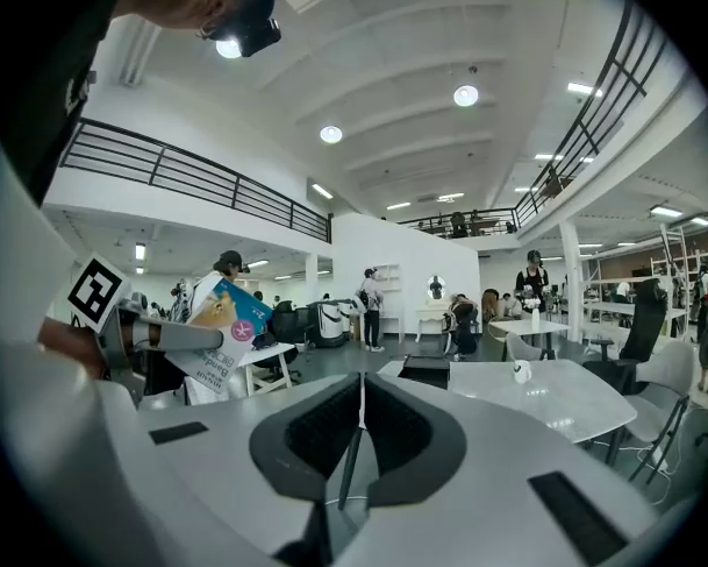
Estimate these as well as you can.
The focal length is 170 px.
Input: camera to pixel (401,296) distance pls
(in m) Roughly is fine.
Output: 4.3
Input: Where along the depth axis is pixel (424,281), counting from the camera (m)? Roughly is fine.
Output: 4.1
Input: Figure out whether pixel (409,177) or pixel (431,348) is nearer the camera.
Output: pixel (431,348)
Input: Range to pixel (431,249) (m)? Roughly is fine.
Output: 4.0
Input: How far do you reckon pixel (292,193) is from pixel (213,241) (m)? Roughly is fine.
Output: 2.3
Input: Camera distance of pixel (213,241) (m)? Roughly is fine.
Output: 3.0
